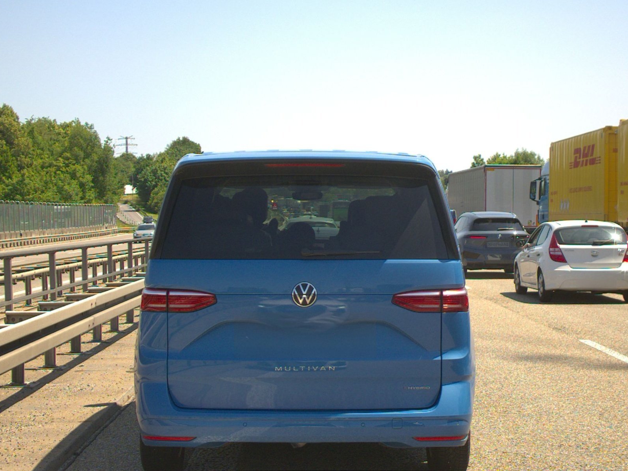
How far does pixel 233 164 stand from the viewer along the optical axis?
714cm

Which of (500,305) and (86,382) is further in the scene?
(500,305)

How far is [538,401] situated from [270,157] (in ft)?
14.7

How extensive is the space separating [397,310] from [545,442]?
2.49 m

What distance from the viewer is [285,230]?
8.55 meters

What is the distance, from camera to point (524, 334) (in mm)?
17405

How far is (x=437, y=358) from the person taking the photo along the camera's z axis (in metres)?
7.08

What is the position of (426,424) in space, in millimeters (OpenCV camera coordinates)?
(582, 972, 6971)

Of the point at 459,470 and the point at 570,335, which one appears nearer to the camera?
the point at 459,470

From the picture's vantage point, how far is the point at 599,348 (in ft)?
51.4

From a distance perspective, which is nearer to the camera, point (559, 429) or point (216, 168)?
point (216, 168)

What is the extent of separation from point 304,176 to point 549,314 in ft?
47.9

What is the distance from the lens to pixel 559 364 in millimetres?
13896

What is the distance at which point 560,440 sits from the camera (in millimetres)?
9152

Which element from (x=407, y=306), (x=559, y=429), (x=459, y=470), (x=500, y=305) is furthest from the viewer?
(x=500, y=305)

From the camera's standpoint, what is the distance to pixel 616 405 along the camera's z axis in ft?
35.7

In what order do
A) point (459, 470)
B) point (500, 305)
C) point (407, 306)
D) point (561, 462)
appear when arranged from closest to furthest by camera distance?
point (407, 306) → point (459, 470) → point (561, 462) → point (500, 305)

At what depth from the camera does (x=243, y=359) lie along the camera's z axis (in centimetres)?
707

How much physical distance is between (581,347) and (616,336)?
5.66ft

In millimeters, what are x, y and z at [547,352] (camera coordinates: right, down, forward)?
(2649, 1317, 15213)

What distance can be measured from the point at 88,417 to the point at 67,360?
2858mm

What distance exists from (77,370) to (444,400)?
20.0 feet

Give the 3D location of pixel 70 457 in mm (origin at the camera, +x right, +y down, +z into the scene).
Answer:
(-1460, 1322, 8097)
